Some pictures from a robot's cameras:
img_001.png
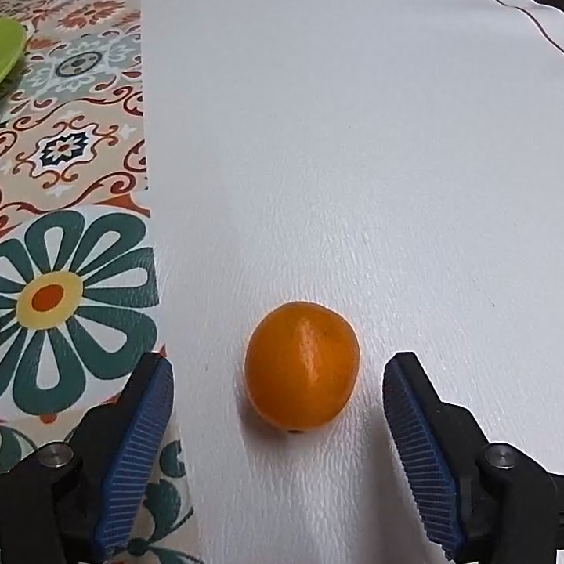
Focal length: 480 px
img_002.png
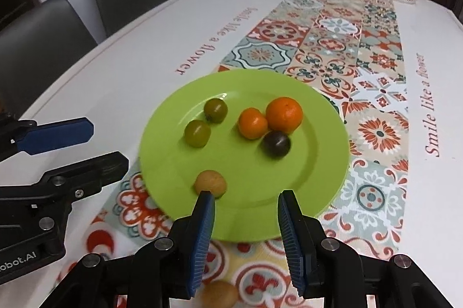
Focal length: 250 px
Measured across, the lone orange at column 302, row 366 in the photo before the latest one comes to 3.0 centimeters.
